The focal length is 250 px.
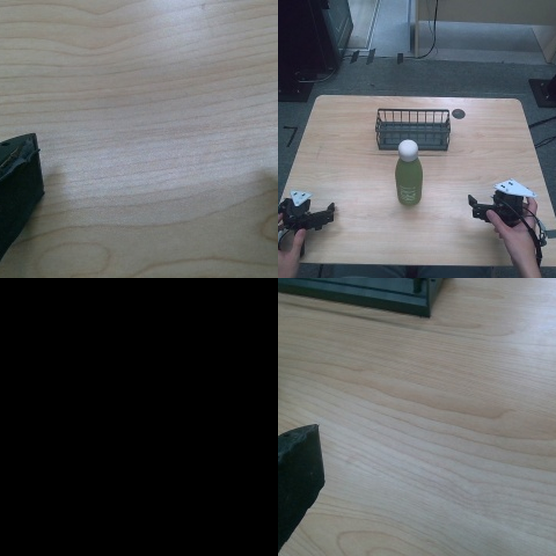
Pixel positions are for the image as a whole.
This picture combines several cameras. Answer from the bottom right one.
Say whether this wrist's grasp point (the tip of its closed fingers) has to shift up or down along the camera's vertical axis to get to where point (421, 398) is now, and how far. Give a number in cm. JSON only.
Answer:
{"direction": "up", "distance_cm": 2.1}

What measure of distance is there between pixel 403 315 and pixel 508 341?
11.5 cm

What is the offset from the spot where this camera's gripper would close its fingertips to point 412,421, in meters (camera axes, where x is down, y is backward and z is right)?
(-0.003, -0.085, -0.014)

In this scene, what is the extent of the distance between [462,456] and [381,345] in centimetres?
14.1

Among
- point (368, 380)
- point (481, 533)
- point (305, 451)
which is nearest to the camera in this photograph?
point (305, 451)

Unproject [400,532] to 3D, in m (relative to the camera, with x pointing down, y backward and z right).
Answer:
(0.069, -0.152, -0.010)

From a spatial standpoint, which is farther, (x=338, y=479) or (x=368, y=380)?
(x=368, y=380)

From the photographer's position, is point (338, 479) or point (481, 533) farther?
point (338, 479)

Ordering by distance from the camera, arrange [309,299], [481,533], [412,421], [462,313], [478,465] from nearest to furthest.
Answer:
1. [481,533]
2. [478,465]
3. [412,421]
4. [462,313]
5. [309,299]

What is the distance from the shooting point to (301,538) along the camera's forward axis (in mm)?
155

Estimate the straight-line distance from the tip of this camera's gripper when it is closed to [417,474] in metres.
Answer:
0.068

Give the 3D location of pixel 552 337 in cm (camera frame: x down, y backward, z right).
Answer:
(-7.6, -23.6, 12.9)

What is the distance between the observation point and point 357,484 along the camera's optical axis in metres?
0.171

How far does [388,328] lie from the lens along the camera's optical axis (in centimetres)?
26.6

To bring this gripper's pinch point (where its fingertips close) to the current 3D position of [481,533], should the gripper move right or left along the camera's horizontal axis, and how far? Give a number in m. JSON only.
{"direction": "right", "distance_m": 0.027}

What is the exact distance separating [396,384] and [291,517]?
160 millimetres

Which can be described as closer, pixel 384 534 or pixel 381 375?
pixel 384 534

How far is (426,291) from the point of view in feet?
0.828

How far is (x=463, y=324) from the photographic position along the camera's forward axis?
10.19 inches

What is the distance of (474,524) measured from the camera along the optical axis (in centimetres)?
15.0

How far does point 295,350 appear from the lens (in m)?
0.259

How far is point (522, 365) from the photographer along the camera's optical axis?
0.720 feet

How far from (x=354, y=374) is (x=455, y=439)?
0.112m

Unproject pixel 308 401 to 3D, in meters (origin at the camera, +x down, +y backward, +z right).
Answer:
(-0.013, -0.218, -0.093)

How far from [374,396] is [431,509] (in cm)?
10.4

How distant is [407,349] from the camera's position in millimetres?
245

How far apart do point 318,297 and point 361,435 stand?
21.5cm
